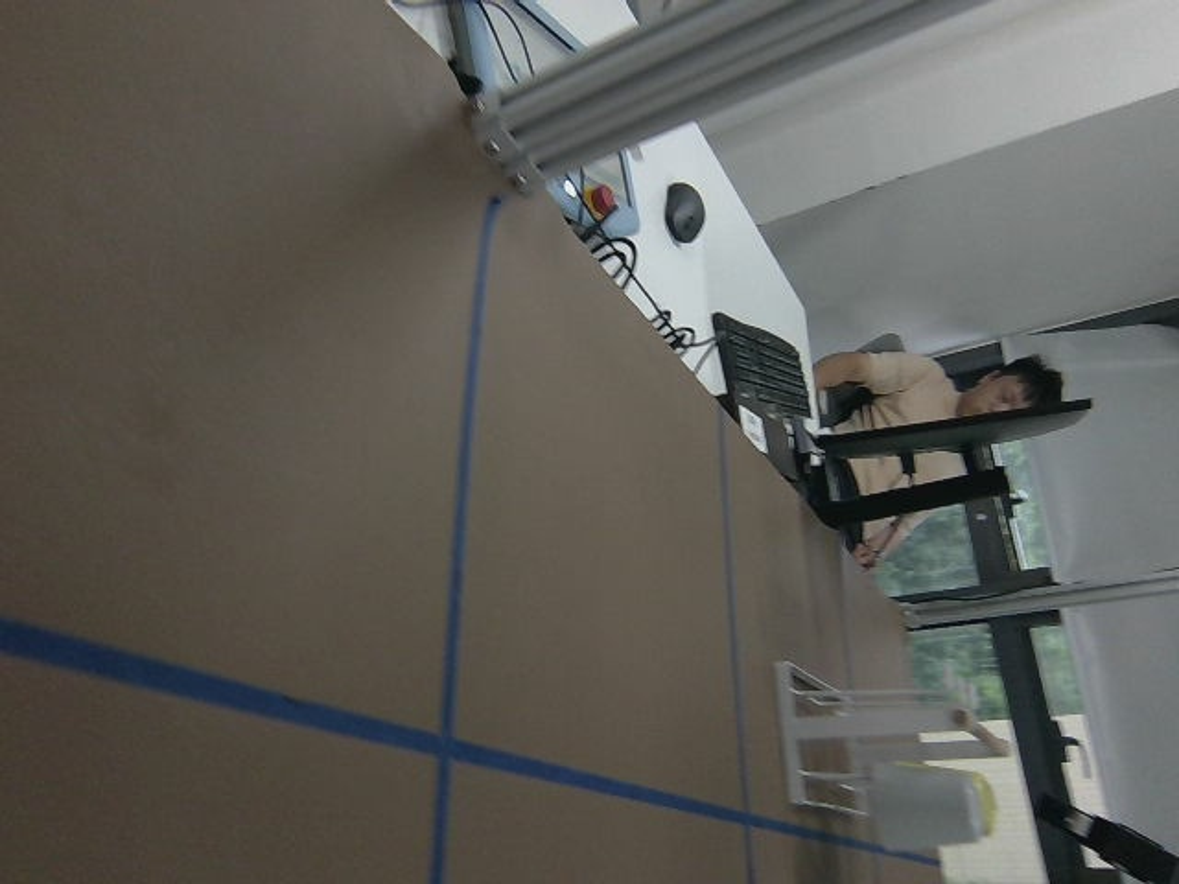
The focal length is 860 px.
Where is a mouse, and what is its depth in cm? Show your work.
Position in the image: (686, 207)
Edge pixels: (685, 185), (685, 242)
Size in pixels = 242 − 185 = 57 px
Real size ≈ 8.4 cm
Depth = focal length × real size ÷ size in pixels = 860 × 8.4 ÷ 57 = 126.7 cm
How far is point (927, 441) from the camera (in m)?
1.13
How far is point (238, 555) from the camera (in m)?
0.34
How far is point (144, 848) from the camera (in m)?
0.28
